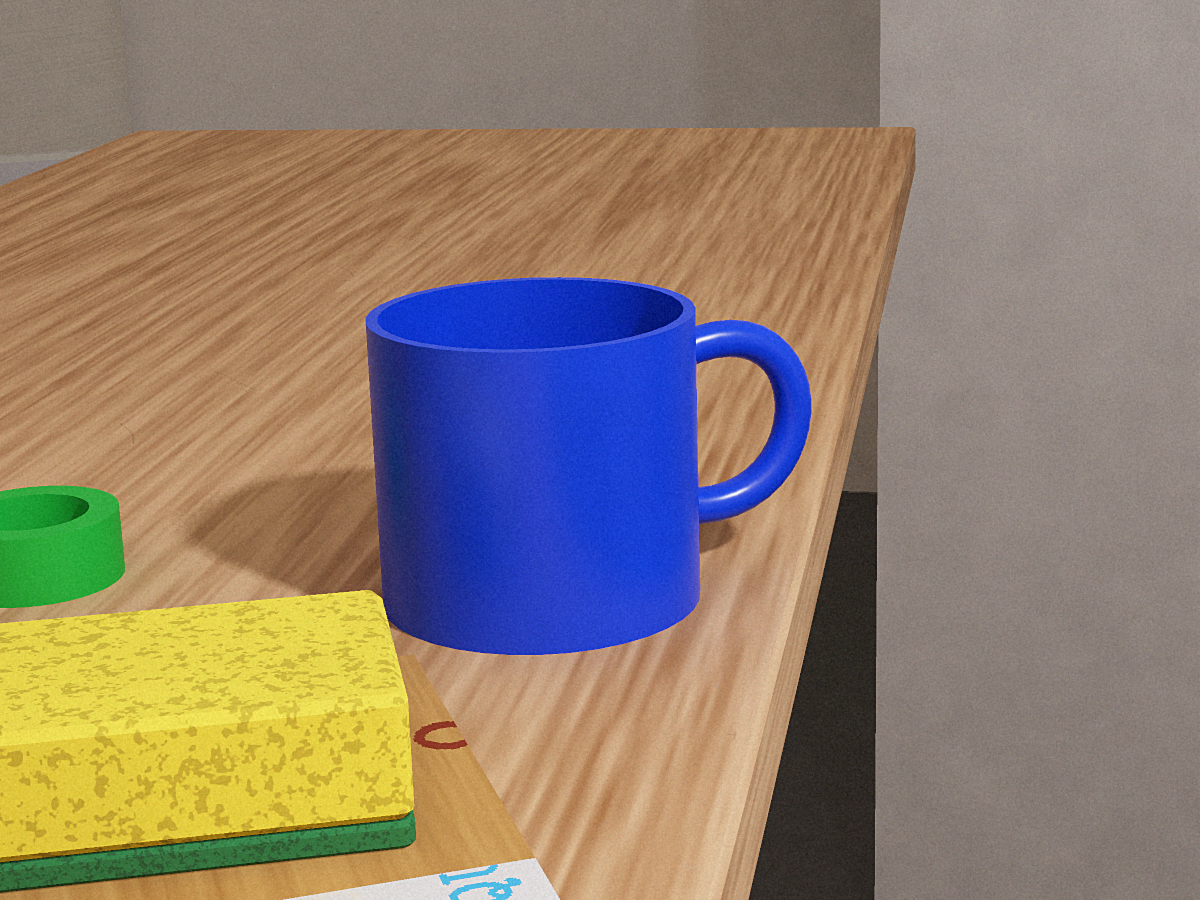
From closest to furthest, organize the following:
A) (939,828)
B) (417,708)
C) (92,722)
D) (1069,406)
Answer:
(92,722)
(417,708)
(1069,406)
(939,828)

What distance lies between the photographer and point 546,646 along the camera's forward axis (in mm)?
539

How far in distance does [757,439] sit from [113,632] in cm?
29.4

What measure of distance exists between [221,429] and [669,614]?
245 mm

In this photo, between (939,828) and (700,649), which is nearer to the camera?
(700,649)

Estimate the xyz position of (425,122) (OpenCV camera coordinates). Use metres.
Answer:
(-0.319, -0.599, 4.000)

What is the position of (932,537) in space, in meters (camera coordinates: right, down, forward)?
(0.322, 0.085, 2.118)

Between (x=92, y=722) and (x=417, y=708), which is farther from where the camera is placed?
(x=417, y=708)

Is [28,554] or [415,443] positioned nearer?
[415,443]

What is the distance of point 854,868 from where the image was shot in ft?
7.90

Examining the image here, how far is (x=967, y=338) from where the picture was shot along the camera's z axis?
205.6 centimetres

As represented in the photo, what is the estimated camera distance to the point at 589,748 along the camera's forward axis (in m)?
0.48

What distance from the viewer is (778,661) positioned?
535 millimetres

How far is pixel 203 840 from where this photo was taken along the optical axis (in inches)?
17.00

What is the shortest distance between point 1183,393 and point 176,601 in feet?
5.24

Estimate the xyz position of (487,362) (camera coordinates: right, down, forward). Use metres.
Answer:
(-0.027, -0.021, 0.519)

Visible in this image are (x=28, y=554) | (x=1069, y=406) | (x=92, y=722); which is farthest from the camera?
(x=1069, y=406)

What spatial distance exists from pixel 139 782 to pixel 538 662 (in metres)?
0.13

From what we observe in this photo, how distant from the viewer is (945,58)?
1.99 m

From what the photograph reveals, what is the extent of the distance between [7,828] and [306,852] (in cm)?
5.8

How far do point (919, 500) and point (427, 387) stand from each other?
162.1cm

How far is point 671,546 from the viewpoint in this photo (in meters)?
0.55

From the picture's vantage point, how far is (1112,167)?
1.99m
